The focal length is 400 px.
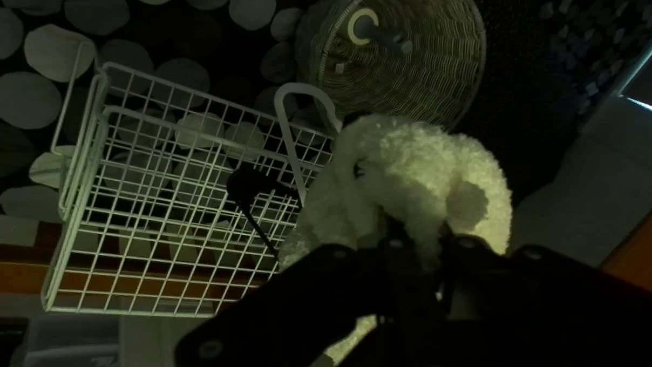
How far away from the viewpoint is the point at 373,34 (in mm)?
733

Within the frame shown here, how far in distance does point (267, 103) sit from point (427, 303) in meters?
0.730

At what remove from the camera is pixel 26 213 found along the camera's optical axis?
0.725 m

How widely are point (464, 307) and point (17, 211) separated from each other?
841 millimetres

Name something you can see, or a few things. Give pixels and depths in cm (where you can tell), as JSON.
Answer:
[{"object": "basket", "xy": [419, 85], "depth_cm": 74.5}, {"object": "hangers", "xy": [287, 144]}]

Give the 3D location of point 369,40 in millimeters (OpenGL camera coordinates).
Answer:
(83, 272, -754)

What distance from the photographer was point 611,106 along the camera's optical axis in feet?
3.693

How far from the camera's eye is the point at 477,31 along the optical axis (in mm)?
650

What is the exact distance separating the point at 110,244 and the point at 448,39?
0.722m

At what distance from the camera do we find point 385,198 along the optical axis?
158mm

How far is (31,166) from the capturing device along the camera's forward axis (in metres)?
0.690

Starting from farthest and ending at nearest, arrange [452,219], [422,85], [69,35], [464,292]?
[422,85] > [69,35] > [452,219] > [464,292]

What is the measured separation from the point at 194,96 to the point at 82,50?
178 millimetres

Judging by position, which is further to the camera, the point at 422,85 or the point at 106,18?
the point at 422,85

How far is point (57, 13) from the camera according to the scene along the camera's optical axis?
23.77 inches

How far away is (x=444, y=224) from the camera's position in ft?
0.487

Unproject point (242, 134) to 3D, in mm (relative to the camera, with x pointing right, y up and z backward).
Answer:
(-166, 97, -793)

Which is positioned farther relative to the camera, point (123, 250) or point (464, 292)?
point (123, 250)
